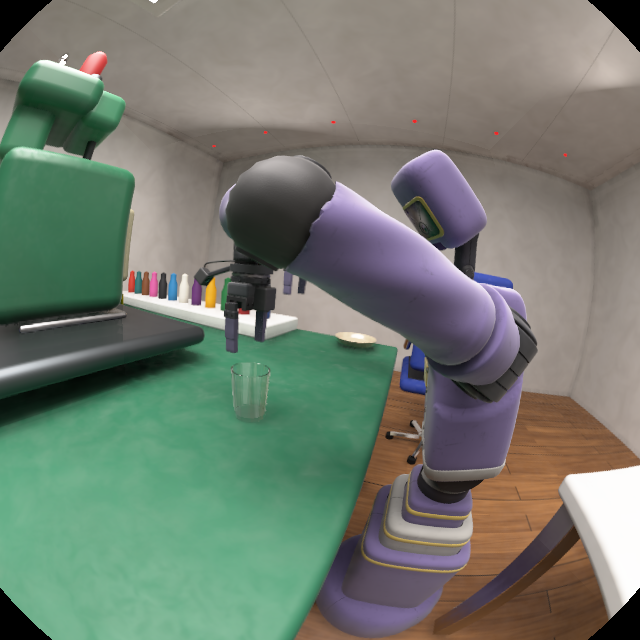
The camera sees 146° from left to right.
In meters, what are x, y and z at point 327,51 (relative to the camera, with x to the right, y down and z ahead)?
(0.061, -2.200, 1.210)

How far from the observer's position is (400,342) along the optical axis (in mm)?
3025

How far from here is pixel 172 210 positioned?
9.818ft

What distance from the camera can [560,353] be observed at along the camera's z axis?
7.339 feet

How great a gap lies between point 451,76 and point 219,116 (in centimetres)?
260.7

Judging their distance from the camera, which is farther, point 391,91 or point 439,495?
point 391,91

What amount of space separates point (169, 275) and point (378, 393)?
11.988ft

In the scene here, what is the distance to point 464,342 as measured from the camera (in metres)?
0.167

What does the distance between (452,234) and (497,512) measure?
146.1cm

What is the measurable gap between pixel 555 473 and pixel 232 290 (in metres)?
2.195

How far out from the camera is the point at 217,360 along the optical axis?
0.664m

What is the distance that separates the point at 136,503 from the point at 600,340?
4.034m

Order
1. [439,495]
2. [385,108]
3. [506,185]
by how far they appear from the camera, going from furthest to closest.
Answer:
[506,185], [385,108], [439,495]

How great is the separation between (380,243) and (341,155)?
11.843 feet

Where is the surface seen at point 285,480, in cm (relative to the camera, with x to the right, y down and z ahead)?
(-4.4, 20.6, 27.5)

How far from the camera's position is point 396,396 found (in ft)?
7.617

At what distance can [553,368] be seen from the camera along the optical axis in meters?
2.291

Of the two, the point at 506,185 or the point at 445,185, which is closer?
the point at 445,185

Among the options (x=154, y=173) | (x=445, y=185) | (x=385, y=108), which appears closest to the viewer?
(x=445, y=185)

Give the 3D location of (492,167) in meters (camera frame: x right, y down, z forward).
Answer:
(2.235, -1.976, 2.293)

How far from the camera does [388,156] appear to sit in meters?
2.759

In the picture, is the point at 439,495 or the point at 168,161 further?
the point at 168,161

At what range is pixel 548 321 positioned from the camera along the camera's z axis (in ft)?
7.495
